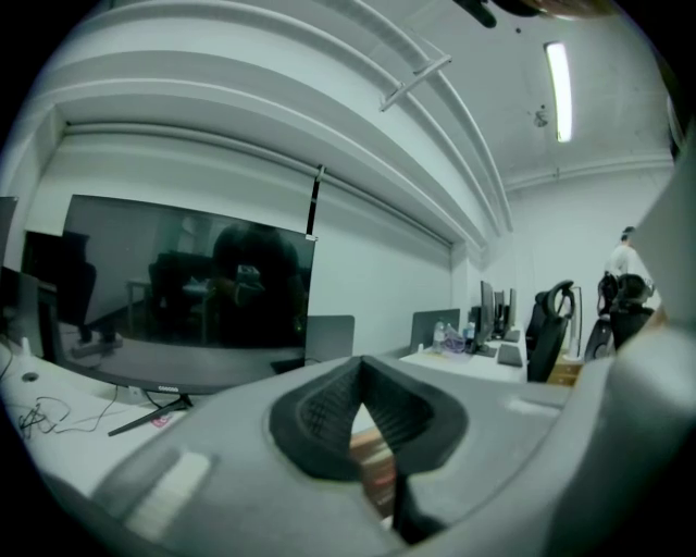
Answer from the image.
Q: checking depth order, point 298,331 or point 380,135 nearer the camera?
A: Point 298,331, by the look of it.
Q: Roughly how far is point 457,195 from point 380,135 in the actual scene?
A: 90.8 centimeters or so.
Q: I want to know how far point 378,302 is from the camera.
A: The camera is 94.2 centimeters from point 378,302.
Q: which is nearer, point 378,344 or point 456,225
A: Closer: point 378,344
